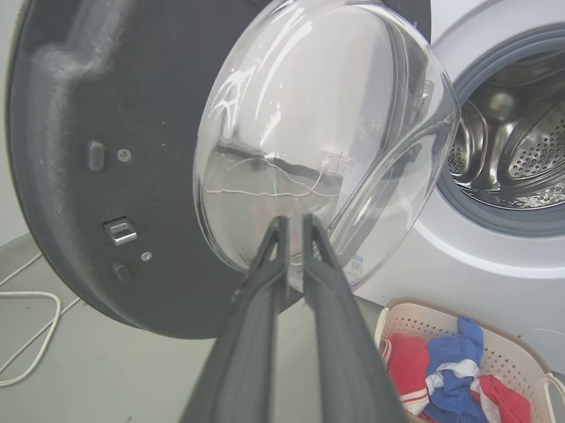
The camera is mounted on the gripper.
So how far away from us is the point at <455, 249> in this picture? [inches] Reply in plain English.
The point at <455, 249> sits about 22.0 in away.
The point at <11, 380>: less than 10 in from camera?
no
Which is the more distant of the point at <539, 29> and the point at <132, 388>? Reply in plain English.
Farther: the point at <132, 388>
